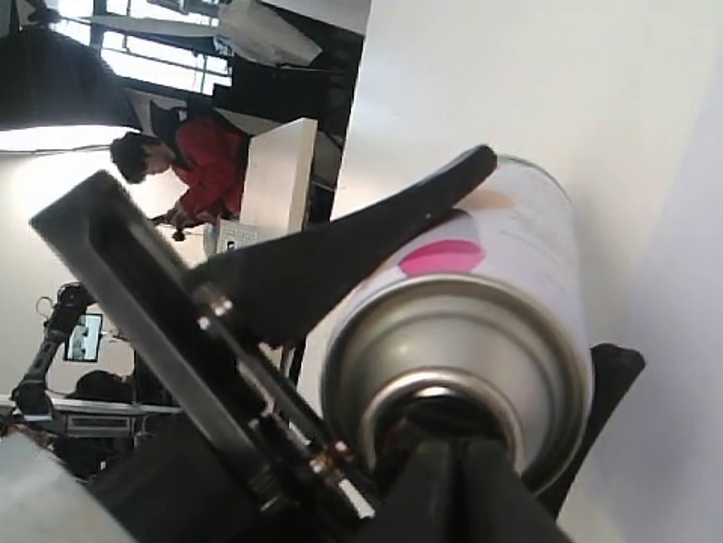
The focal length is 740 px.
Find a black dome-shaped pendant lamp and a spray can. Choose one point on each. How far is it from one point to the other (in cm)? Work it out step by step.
Black dome-shaped pendant lamp: pixel (42, 94), depth: about 281.3 cm
Spray can: pixel (467, 325), depth: about 13.3 cm
Gap in the image plane: about 176.3 cm
Depth gap = 281.3 - 13.3 = 268.0 cm
Straight-line distance = sqrt(gap in the image plane^2 + depth gap^2) = sqrt(176.3^2 + 268.0^2) = 320.8 cm
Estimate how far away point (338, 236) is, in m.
0.154
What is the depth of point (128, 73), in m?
3.447
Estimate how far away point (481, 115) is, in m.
0.419
